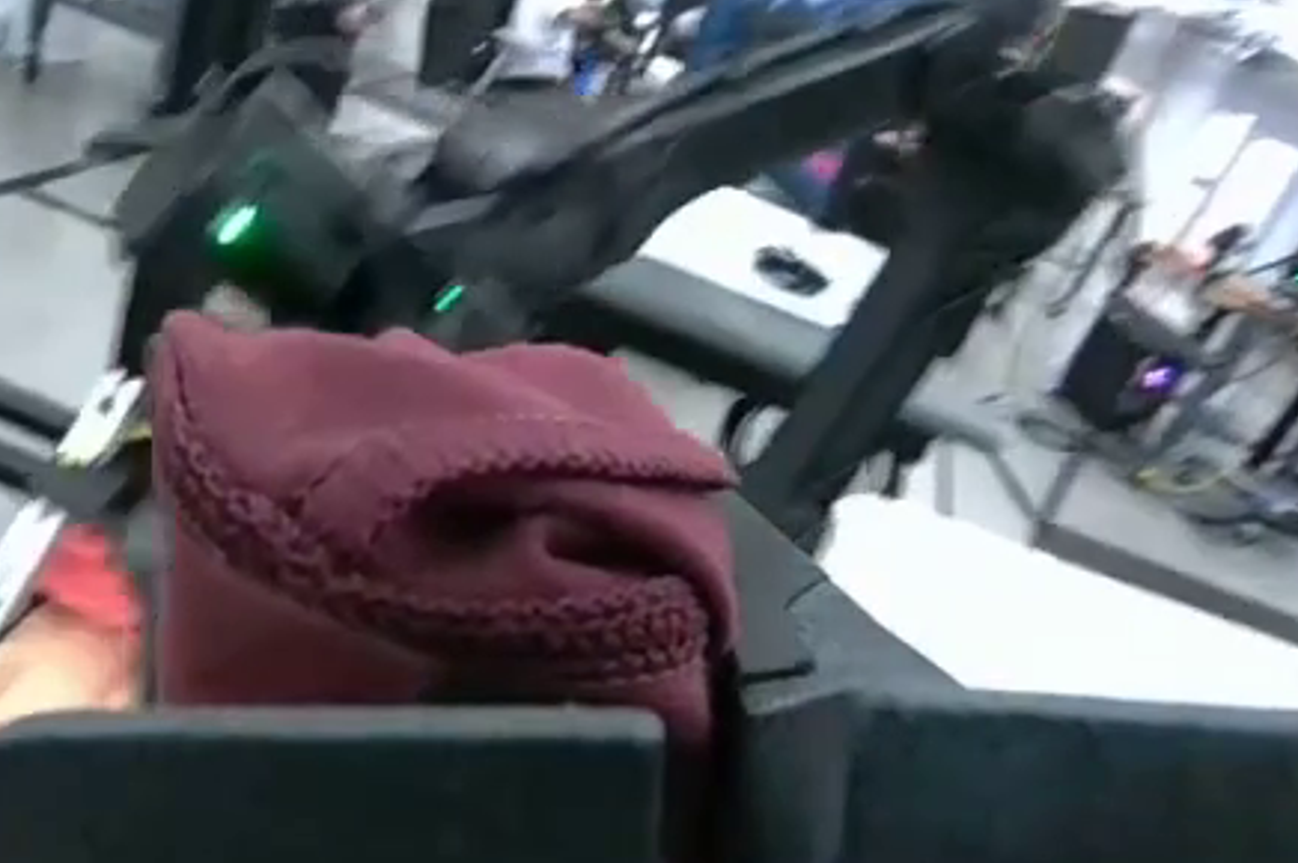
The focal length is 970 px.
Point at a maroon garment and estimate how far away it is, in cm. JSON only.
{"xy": [454, 537], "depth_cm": 7.0}
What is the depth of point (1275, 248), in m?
4.074
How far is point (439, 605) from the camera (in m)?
0.067
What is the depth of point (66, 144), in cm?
337.5
